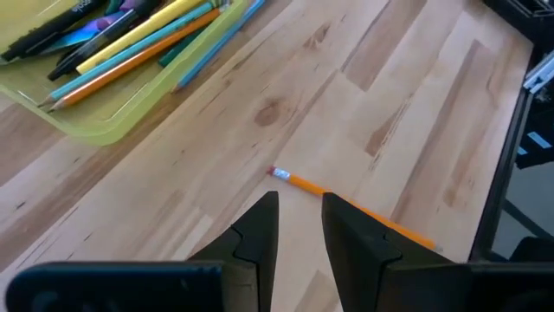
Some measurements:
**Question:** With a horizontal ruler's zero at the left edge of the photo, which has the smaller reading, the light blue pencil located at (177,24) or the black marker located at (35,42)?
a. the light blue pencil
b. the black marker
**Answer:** b

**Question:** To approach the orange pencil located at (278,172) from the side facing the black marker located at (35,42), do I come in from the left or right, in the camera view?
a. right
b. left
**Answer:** b

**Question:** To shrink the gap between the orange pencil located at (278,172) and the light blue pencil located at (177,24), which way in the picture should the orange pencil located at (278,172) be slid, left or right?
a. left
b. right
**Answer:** a

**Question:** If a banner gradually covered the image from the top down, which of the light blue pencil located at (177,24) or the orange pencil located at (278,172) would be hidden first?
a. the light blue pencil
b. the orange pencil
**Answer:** a

